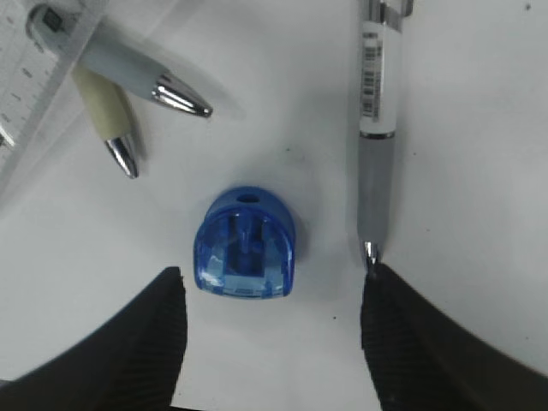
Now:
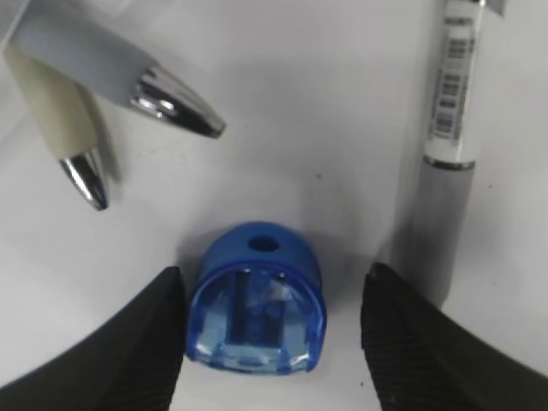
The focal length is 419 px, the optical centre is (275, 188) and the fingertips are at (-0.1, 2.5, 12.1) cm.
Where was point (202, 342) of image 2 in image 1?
[207, 274]
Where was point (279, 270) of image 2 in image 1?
[259, 216]
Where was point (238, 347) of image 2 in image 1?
[233, 277]
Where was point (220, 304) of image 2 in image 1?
[218, 243]
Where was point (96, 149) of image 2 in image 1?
[129, 135]
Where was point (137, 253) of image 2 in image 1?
[160, 211]
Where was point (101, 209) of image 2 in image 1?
[133, 177]
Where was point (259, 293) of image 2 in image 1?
[245, 234]
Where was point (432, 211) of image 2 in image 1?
[368, 170]
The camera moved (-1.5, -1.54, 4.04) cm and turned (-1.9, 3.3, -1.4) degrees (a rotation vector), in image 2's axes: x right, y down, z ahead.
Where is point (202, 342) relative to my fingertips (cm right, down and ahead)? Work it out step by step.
In image 1: (207, 274)
Lens distortion: small
Without the rotation = (207, 274) rotated by (1.9, -3.3, 1.4) degrees = (181, 259)
Shift in y = 259 - 342 = -83 px
Pixels from centre = 259 - 188 = 71 px
Depth = (focal length · move down - pixels from centre · move ahead) / shift = (419 · (-1.54) - 71 · 4.04) / (-83) = (-645.26 - 286.84) / (-83) = -932.1 / (-83) = 11.2 cm
Right of the camera = (x - centre x) · depth / focal length = (202 - 275) · 11.2 / 419 = -2.0 cm
Down from the camera = (y - centre y) · depth / focal length = (342 - 188) · 11.2 / 419 = 4.1 cm
From the fingertips = (right, down, depth) - fingertips = (-2.0, 4.1, 11.2) - (-0.1, 2.5, 12.1) = (-1.9, 1.6, -0.9) cm
Is that point where the fingertips would close? maybe
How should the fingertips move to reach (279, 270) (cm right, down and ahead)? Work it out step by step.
In image 1: (259, 216)
Lens distortion: small
Without the rotation = (259, 216) rotated by (1.9, -3.3, 1.4) degrees = (234, 201)
Shift in y = 201 - 270 = -69 px
Pixels from centre = 201 - 188 = 13 px
Depth = (focal length · move down - pixels from centre · move ahead) / shift = (419 · (-1.54) - 13 · 4.04) / (-69) = (-645.26 - 52.52) / (-69) = -697.78 / (-69) = 10.1 cm
Right of the camera = (x - centre x) · depth / focal length = (279 - 275) · 10.1 / 419 = 0.1 cm
Down from the camera = (y - centre y) · depth / focal length = (270 - 188) · 10.1 / 419 = 2.0 cm
From the fingertips = (right, down, depth) - fingertips = (0.1, 2.0, 10.1) - (-0.1, 2.5, 12.1) = (0.2, -0.5, -2.0) cm
Is that point where the fingertips would close? maybe
